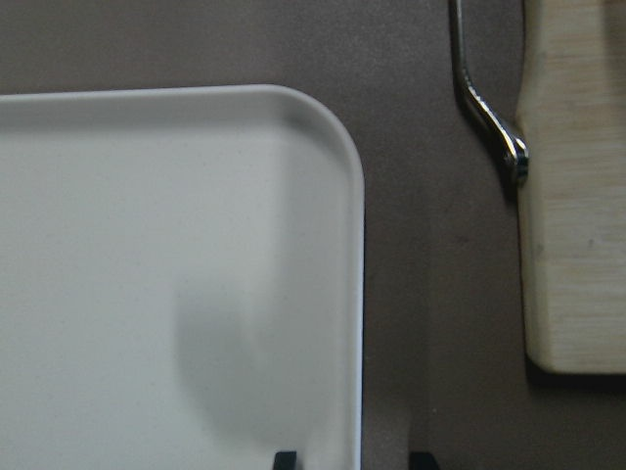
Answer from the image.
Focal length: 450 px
The depth of the surface at (183, 241) is 16.3 centimetres.
The camera is separated from the surface at (555, 57) by 13.3 centimetres.
By my estimate, the surface at (123, 392) is 16.5 centimetres from the camera.
From where the picture was taken, the surface at (9, 222) is about 17.3 centimetres away.
From the lens, the surface at (356, 198) is about 15.0 centimetres away.
